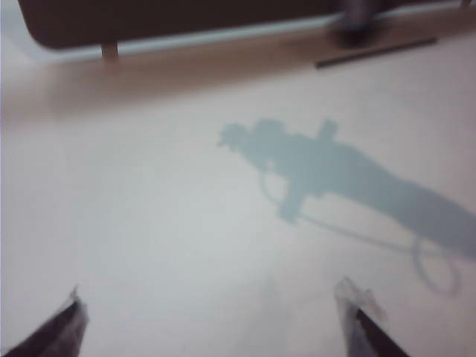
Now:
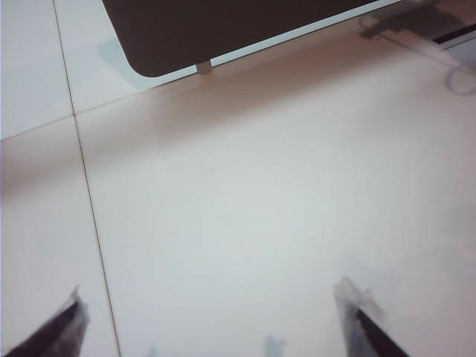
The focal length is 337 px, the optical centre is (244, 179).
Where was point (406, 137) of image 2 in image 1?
[286, 133]
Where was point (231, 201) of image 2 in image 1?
[130, 172]
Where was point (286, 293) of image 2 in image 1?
[177, 248]
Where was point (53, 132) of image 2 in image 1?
out of view
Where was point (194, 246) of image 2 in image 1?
[88, 209]
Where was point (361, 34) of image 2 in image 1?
[258, 51]
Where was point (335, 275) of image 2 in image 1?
[221, 234]
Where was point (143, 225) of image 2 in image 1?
[31, 189]
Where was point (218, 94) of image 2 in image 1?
[123, 79]
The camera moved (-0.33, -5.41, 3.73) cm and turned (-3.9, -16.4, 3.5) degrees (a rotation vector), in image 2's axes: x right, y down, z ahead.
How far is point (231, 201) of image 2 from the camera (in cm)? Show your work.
Same point in image 1: (130, 172)
Lens distortion: small
Corrected for the turn = (130, 172) rotated by (3.9, 16.4, -3.5) degrees = (229, 154)
Shift in y = 154 − 201 = -47 px
Pixels from centre = 154 − 179 = -25 px
Depth = (focal length × move down − pixels from centre × move ahead) ÷ shift = (337 × (-5.41) − (-25) × 3.73) ÷ (-47) = (-1823.17 − (-93.25)) ÷ (-47) = -1729.92 ÷ (-47) = 36.8 cm
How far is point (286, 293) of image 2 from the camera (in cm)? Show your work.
Same point in image 1: (177, 248)
Lens distortion: small
Corrected for the turn = (177, 248) rotated by (3.9, 16.4, -3.5) degrees = (278, 224)
Shift in y = 224 − 293 = -69 px
Pixels from centre = 224 − 179 = 45 px
Depth = (focal length × move down − pixels from centre × move ahead) ÷ shift = (337 × (-5.41) − 45 × 3.73) ÷ (-69) = (-1823.17 − 167.85) ÷ (-69) = -1991.02 ÷ (-69) = 28.9 cm
